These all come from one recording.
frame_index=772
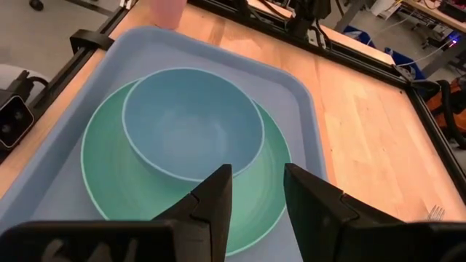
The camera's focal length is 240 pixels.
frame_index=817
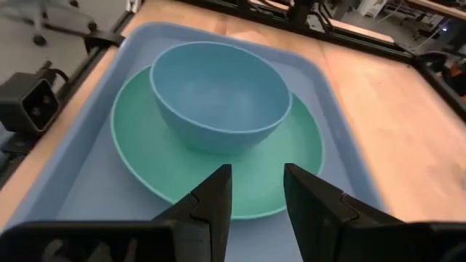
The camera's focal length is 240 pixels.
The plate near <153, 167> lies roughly 15.9cm from the fingertips.
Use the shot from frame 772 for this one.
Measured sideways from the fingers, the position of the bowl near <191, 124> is 6.8cm left.
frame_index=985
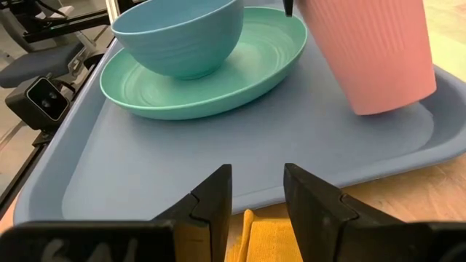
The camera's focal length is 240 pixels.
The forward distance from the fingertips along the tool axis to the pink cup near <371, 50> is 6.6cm.
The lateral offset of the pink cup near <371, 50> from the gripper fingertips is 7.9cm right.
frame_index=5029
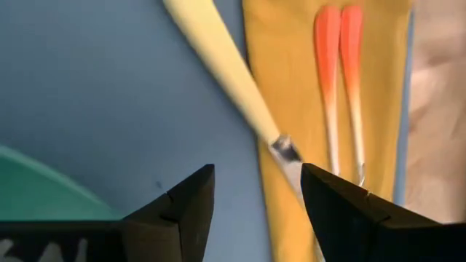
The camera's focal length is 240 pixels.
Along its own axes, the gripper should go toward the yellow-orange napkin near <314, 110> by 4.2cm right and 1.5cm up.
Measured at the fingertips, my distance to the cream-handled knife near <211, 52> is 6.1cm.
